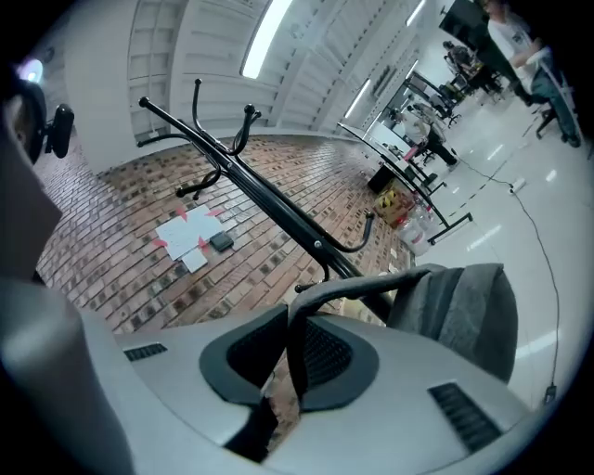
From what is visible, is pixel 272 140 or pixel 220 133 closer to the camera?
pixel 220 133

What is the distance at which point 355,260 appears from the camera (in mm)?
952

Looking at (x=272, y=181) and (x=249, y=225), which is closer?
(x=249, y=225)

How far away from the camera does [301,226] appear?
0.241m

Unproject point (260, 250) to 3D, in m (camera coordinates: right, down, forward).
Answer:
(-0.176, 0.070, 0.688)

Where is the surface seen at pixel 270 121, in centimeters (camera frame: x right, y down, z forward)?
(-40.0, -185.7, 186.8)

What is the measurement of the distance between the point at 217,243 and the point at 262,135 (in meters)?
1.564

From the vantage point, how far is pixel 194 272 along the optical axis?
49.8 cm

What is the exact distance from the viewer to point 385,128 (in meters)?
2.974

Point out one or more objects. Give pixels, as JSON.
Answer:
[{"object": "bag strap", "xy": [371, 283]}]

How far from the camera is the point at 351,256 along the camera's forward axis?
3.122 feet

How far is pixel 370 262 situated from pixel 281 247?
73.1cm

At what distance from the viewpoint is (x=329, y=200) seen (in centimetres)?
123.1

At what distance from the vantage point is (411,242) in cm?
139.4

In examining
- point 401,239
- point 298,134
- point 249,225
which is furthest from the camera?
point 298,134

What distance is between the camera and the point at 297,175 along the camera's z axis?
49.09 inches

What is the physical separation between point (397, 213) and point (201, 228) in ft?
6.128

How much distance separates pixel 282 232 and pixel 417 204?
1779 mm
